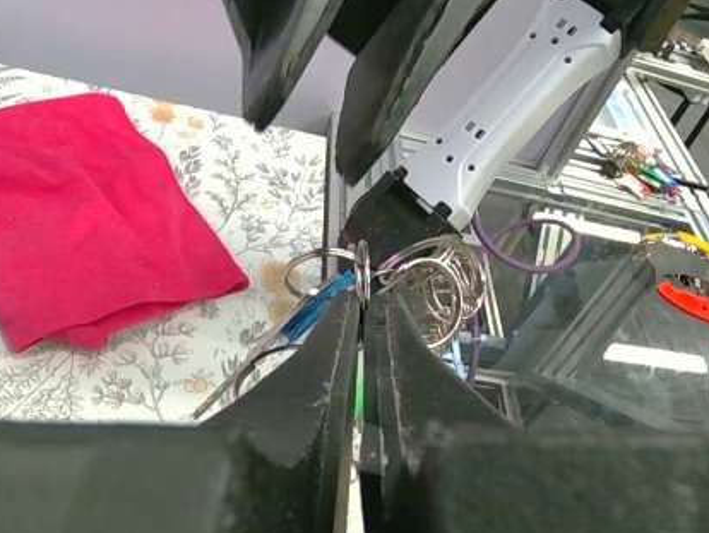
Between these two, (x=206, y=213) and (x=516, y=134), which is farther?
(x=206, y=213)

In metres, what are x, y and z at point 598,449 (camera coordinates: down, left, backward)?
(0.009, -0.012, -0.033)

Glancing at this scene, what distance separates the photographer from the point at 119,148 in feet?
2.167

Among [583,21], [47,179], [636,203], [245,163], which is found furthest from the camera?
[636,203]

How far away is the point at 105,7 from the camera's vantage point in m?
0.728

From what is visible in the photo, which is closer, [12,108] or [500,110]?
[500,110]

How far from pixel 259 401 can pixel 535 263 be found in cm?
70.5

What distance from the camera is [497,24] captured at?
30.03 inches

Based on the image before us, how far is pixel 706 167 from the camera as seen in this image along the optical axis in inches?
118.45

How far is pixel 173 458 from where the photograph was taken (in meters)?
0.033

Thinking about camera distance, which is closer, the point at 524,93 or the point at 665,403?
the point at 524,93

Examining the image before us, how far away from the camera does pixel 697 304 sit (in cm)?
76.5

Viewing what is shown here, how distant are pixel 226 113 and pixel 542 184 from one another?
418mm

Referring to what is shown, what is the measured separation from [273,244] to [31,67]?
0.389 meters

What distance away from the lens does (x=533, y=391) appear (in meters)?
0.622

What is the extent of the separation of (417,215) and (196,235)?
218 mm

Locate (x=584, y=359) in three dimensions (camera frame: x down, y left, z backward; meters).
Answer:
(0.093, -0.233, -0.672)

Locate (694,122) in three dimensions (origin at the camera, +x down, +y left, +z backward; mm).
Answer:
(-463, -1098, -2079)

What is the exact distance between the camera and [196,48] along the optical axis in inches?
30.14

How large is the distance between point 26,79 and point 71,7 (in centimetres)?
9.4

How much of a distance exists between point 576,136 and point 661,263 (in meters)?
0.191

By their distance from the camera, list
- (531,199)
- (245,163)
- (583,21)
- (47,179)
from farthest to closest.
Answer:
(531,199) > (245,163) > (47,179) > (583,21)

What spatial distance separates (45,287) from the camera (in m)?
0.524
